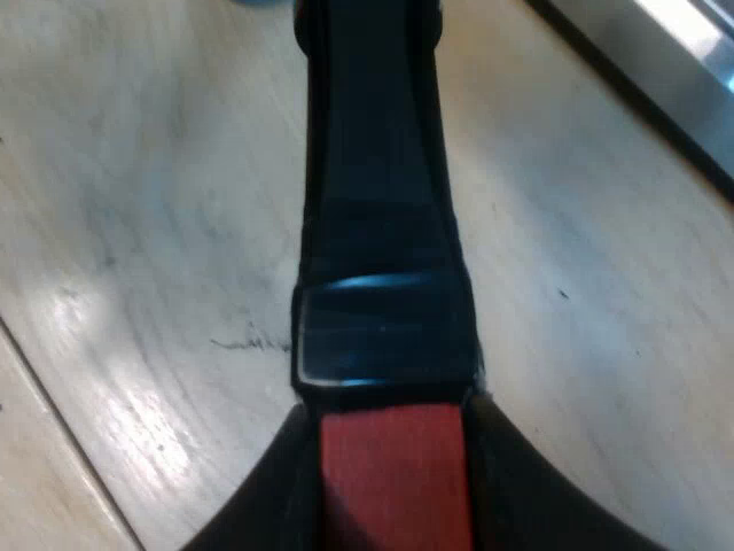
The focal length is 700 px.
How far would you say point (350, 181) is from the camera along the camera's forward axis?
101 mm

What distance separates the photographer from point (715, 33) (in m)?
0.23

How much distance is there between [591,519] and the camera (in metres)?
0.07

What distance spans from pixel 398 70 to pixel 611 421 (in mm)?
184

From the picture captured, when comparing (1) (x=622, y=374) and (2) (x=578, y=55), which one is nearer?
(1) (x=622, y=374)

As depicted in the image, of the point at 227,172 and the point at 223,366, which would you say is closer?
the point at 223,366

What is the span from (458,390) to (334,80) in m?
0.05

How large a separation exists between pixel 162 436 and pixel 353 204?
0.19 meters

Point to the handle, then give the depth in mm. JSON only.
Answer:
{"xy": [379, 230], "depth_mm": 98}

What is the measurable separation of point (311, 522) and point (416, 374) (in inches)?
0.89

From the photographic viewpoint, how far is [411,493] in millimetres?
91

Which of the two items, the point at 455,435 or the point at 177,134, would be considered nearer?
the point at 455,435

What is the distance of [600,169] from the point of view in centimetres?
27.7

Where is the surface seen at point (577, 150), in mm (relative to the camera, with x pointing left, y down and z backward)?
(-79, -55, -280)

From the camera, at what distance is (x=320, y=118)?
0.11 metres

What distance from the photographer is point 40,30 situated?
307mm

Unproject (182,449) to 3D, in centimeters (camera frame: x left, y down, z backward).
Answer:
(7.1, 5.9, -25.6)

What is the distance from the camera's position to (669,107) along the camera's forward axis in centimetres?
25.4
